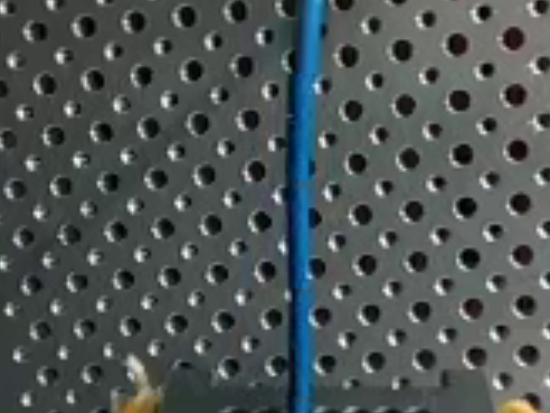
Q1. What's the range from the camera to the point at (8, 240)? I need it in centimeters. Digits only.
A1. 42.1

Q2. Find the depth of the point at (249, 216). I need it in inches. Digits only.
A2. 15.7

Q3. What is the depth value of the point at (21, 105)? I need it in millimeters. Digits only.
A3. 409

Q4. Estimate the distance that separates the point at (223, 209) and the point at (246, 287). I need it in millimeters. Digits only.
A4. 32

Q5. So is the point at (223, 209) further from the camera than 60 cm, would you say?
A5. no

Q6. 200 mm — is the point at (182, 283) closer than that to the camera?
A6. no

